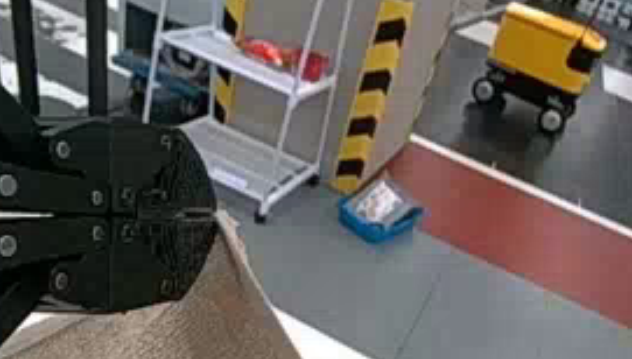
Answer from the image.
Q: Depth reading at point (616, 262)? Reply in plain English.
A: As far as I can tell, point (616, 262) is 2.15 meters from the camera.
Q: Check whether point (411, 231) lies at a greater depth than point (523, 203). Answer yes or no.
A: No.
Q: How far does the camera sit from point (511, 355)? Reply in plain English.
A: Point (511, 355) appears at a camera distance of 1.50 meters.
Q: is point (448, 280) behind point (465, 136) depth-wise
Answer yes or no.
A: No.
Q: I'd like the distance from the camera to point (164, 38). Reply in plain English.
A: The distance between the camera and point (164, 38) comes out to 1.83 meters.
Q: How far apart, point to point, are point (411, 231) and point (465, 136)? Reply in plain English.
A: Point (411, 231) and point (465, 136) sit about 1.35 meters from each other.
